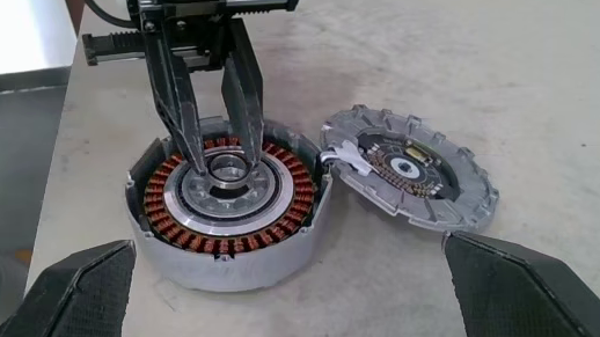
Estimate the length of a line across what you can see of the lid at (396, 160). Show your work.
True span: about 8.7 cm
Edge pixels: (331, 120), (490, 219)
Span in the image = sqrt((490 - 331)^2 + (219 - 120)^2) = 187 px
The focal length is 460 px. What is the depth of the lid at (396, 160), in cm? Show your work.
Depth = focal length * true span / span in the image = 460 * 8.7 / 187 = 21.4 cm
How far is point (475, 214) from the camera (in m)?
0.206
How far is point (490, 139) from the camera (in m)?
0.262
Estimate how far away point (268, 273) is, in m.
0.192
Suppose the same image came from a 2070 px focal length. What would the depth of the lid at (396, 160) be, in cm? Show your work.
Depth = focal length * true span / span in the image = 2070 * 8.7 / 187 = 96.3 cm
